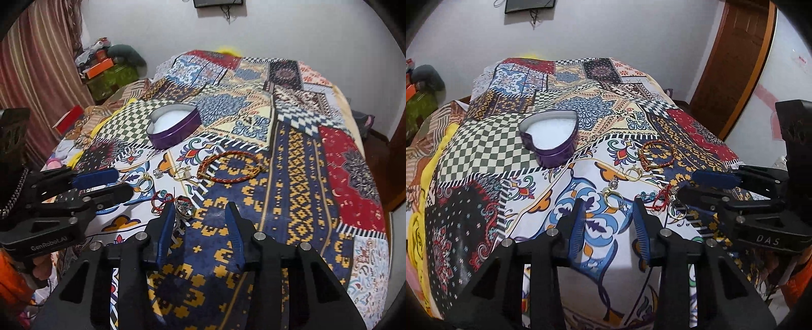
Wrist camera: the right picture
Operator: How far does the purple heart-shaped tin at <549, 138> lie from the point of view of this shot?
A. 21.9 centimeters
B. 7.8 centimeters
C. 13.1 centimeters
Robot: A
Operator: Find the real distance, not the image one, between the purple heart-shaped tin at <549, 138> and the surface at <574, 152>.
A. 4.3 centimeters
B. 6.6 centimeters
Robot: A
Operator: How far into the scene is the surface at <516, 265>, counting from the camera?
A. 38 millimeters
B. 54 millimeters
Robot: B
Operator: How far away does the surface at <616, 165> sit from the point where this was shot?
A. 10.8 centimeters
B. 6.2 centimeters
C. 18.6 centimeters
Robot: C
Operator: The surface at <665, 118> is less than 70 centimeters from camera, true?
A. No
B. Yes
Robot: B
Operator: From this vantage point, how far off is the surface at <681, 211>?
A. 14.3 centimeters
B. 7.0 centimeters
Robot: A
